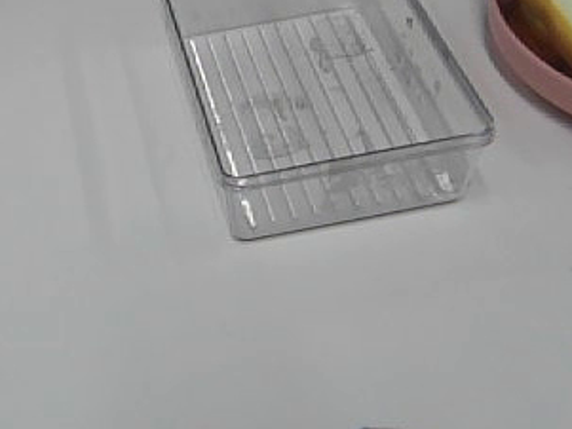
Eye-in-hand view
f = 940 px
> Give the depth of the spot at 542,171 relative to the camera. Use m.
The camera is 0.514 m from the spot at 542,171.
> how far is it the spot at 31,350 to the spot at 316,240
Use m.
That's roughly 0.152 m.
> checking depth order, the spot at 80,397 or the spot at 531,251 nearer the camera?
Closer: the spot at 80,397
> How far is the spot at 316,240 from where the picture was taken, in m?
Roughly 0.476 m from the viewpoint.
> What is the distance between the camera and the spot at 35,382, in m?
It's roughly 0.412 m from the lens.
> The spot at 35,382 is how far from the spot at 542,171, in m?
Just about 0.282 m.
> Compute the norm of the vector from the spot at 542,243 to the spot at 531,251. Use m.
The distance is about 0.008 m.
